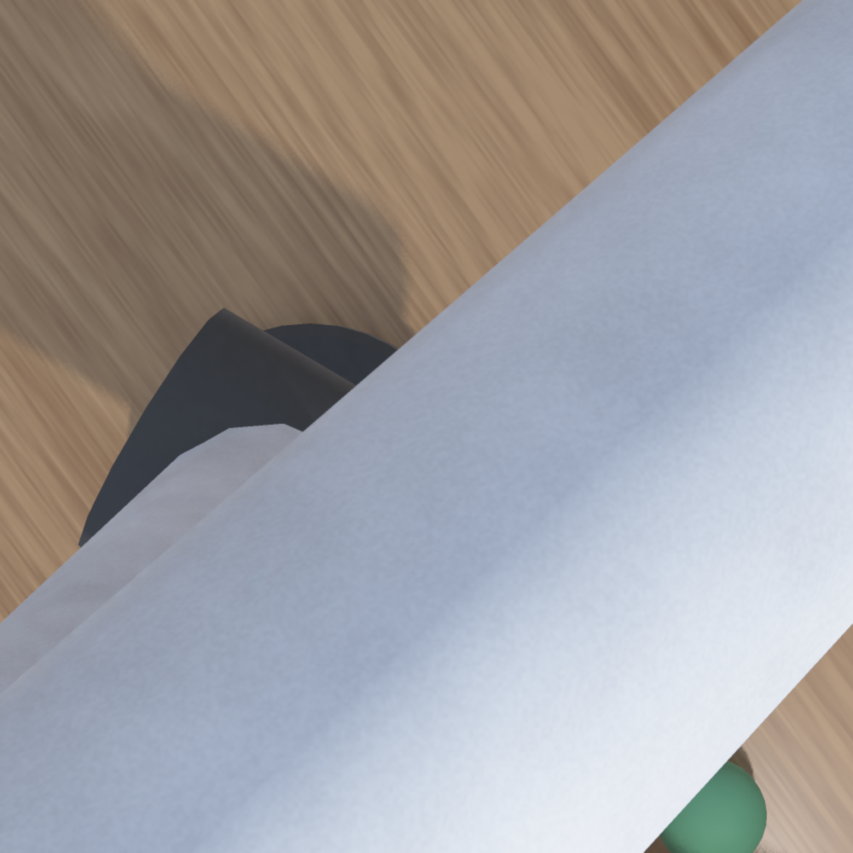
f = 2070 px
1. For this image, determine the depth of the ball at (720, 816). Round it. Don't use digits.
seventy-two centimetres
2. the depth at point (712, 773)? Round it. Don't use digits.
twenty-five centimetres
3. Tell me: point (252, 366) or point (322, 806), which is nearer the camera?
point (322, 806)
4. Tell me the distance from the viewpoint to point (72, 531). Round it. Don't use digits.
seventy-seven centimetres
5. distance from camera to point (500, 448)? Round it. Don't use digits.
twenty-four centimetres
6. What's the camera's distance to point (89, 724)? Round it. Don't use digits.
twenty-two centimetres
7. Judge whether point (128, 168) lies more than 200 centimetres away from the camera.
no
